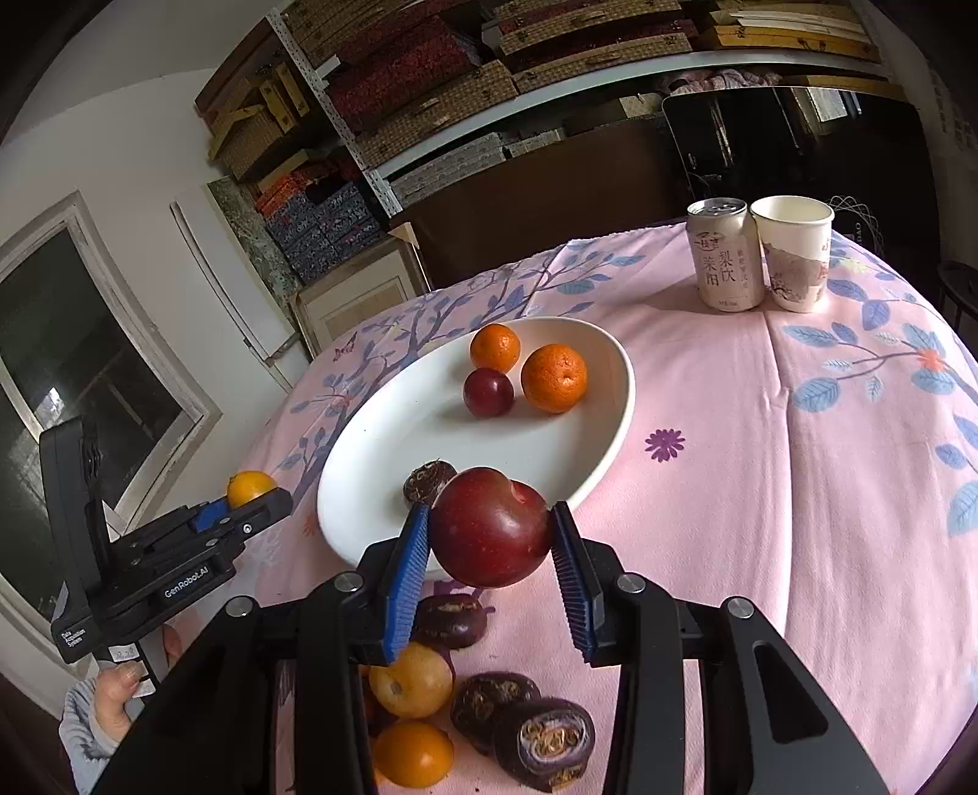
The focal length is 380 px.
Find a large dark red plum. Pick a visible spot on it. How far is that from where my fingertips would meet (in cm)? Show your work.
Where the fingertips would meet: pixel (494, 521), depth: about 12.9 cm
Large dark red plum: pixel (491, 527), depth: about 10.6 cm
Ahead = object depth - fingertip depth = 10.6 - 12.9 = -2.3 cm
Right of the fingertips: about -0.1 cm
Down from the fingertips: about -0.5 cm
Distance = sqrt(ahead^2 + right^2 + down^2) = sqrt((-2.3)^2 + (-0.1)^2 + (-0.5)^2) = 2.4 cm
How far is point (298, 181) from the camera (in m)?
1.17
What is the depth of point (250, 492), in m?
0.20
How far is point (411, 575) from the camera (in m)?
0.09
